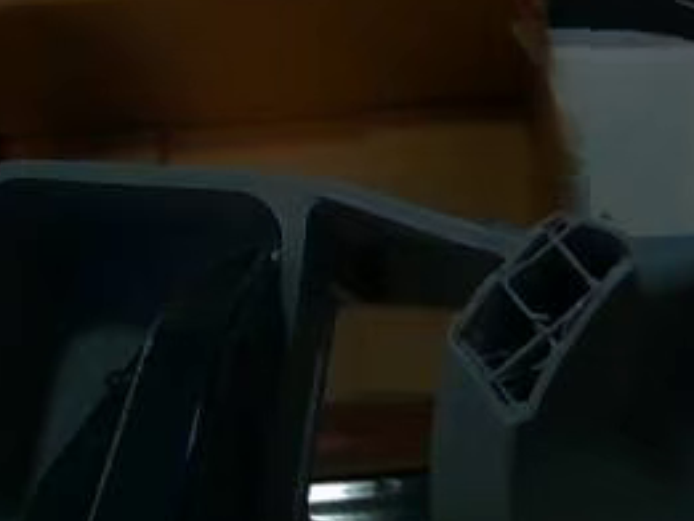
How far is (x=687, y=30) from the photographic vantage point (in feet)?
2.775

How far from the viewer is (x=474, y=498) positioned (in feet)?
0.276

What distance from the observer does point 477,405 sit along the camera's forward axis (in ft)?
0.273

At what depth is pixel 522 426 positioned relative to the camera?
82 mm

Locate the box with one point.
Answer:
(22, 91)

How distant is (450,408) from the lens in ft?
0.280

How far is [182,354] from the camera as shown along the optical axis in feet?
0.279

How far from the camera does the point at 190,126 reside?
2.766 feet
